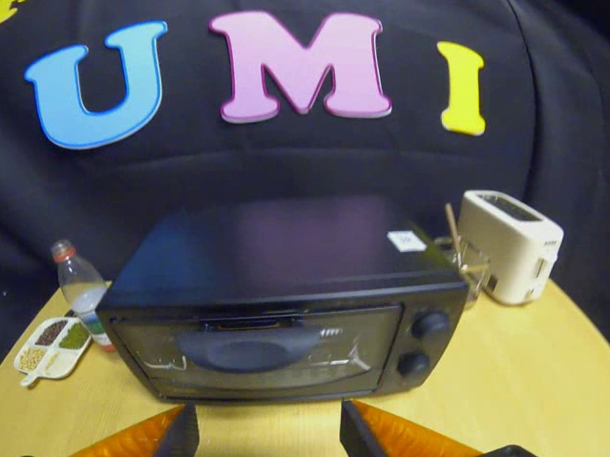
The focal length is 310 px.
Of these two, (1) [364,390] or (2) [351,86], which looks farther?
(2) [351,86]

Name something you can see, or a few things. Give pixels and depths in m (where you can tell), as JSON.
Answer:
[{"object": "plastic bottle", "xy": [82, 286]}, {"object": "wooden table", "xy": [538, 404]}, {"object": "white pop-up toaster", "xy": [512, 245]}, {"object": "black toaster oven", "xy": [281, 309], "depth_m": 0.207}]

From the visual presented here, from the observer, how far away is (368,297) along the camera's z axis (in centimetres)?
21.0

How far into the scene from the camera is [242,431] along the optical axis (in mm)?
232

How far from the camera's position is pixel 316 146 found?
670 mm

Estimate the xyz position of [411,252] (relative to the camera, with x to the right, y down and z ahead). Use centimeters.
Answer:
(9.8, 2.2, 27.0)

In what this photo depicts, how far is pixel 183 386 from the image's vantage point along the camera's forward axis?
242 mm

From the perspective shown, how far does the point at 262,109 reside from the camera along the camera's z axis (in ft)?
1.995

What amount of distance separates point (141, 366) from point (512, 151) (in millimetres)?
1046

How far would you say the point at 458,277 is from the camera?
226 mm

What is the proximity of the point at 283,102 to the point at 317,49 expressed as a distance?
0.175m

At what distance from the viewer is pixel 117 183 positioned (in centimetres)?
61.7

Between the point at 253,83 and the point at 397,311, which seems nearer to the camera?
the point at 397,311

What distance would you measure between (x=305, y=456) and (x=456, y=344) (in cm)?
26.2

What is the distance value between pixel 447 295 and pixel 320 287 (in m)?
0.101

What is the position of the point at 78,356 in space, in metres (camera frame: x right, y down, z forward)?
(-0.312, 0.192, 0.303)

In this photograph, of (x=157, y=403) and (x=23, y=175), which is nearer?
(x=157, y=403)

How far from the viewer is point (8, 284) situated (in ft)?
1.743
